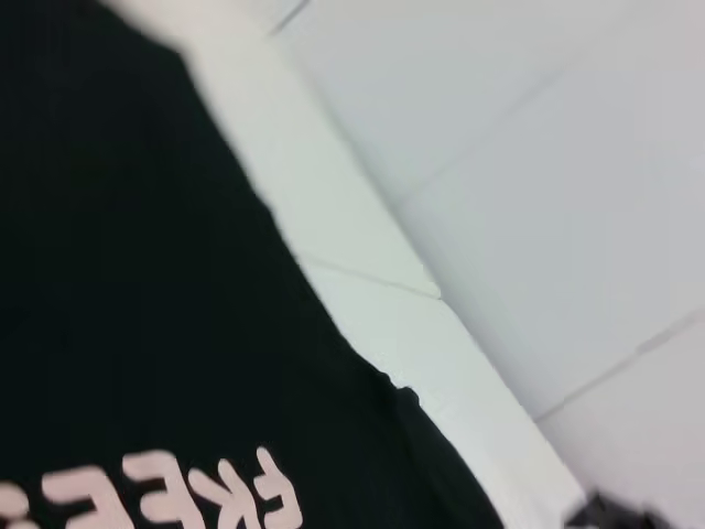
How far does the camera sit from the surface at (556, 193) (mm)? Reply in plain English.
The depth is 858 mm.
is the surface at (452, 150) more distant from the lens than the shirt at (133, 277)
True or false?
true
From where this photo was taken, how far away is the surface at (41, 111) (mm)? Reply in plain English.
It's 417 mm away.
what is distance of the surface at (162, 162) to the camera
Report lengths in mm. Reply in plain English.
494 mm or so.
